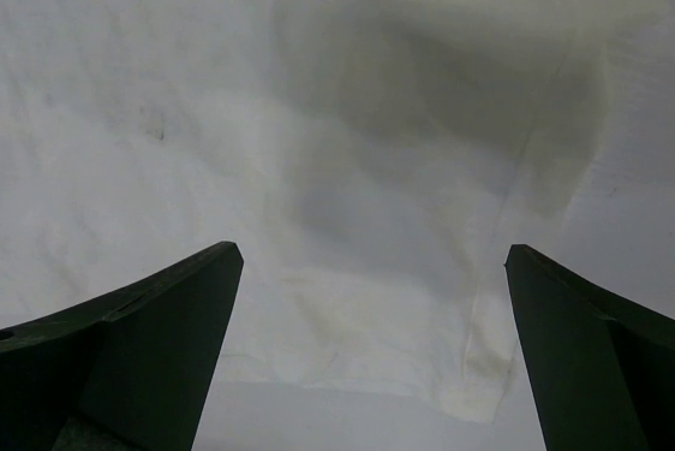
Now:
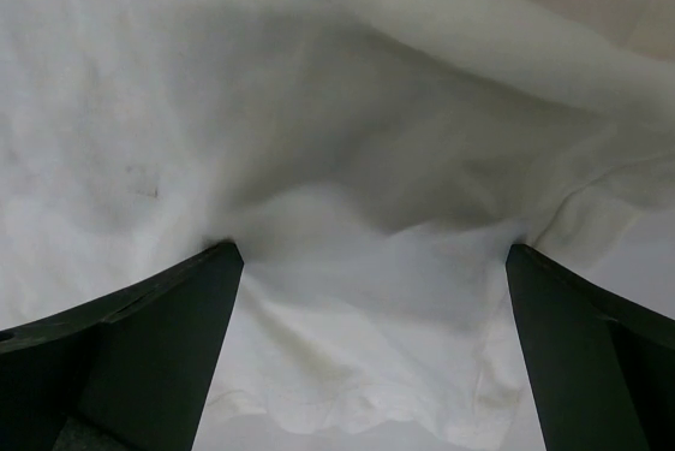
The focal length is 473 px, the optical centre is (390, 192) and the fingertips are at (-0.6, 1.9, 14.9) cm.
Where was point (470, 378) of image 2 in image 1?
[459, 339]
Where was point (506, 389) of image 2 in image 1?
[496, 357]
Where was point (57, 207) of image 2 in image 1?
[82, 145]
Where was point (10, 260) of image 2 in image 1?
[43, 198]
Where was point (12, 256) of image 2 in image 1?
[45, 194]
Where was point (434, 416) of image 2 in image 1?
[428, 384]
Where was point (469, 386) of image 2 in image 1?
[458, 348]
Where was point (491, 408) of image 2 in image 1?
[481, 374]
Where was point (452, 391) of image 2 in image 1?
[443, 355]
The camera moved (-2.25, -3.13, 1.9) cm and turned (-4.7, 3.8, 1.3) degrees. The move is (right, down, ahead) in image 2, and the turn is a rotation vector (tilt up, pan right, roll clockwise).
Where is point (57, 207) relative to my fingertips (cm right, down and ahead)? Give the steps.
Match in image 1: (82, 145)
Lens distortion: small
Corrected for the turn = (82, 145) rotated by (4.7, -3.8, -1.3) degrees = (30, 110)
Parallax in y = 110 - 207 = -97 px
Pixels from centre = 110 - 192 = -82 px
Depth = (focal length × move down - pixels from centre × move ahead) / parallax = (473 × (-3.13) - (-82) × 1.9) / (-97) = (-1480.49 - (-155.8)) / (-97) = -1324.69 / (-97) = 13.7 cm
Right of the camera = (x - centre x) × depth / focal length = (57 - 390) × 13.7 / 473 = -9.6 cm
Down from the camera = (y - centre y) × depth / focal length = (207 - 192) × 13.7 / 473 = 0.4 cm
From the fingertips = (right, down, depth) - fingertips = (-9.6, 0.4, 13.7) - (-0.6, 1.9, 14.9) = (-9.0, -1.5, -1.2) cm
Would closing now pinch that exact spot? no
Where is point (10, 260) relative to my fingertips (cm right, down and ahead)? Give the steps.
Match in image 1: (43, 198)
Lens distortion: small
Corrected for the turn = (43, 198) rotated by (4.7, -3.8, -1.3) degrees = (-9, 167)
Parallax in y = 167 - 260 = -93 px
Pixels from centre = 167 - 192 = -25 px
Depth = (focal length × move down - pixels from centre × move ahead) / parallax = (473 × (-3.13) - (-25) × 1.9) / (-93) = (-1480.49 - (-47.5)) / (-93) = -1432.99 / (-93) = 15.4 cm
Right of the camera ≈ -12.6 cm
Down from the camera ≈ 2.2 cm
From the fingertips = (right, down, depth) - fingertips = (-12.6, 2.2, 15.4) - (-0.6, 1.9, 14.9) = (-12.0, 0.3, 0.5) cm
Would closing now pinch that exact spot? no
